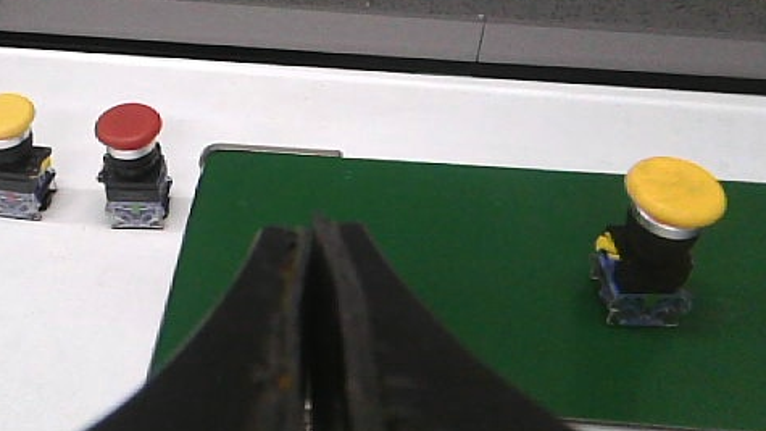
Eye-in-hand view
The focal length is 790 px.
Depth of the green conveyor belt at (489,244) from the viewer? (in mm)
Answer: It's roughly 399mm from the lens.
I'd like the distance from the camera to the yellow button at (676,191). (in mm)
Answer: That's 345mm.
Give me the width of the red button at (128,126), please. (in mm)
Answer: Roughly 37mm.
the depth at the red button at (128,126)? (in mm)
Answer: About 460mm from the camera.
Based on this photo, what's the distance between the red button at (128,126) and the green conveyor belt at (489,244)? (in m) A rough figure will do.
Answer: My estimate is 0.21m.
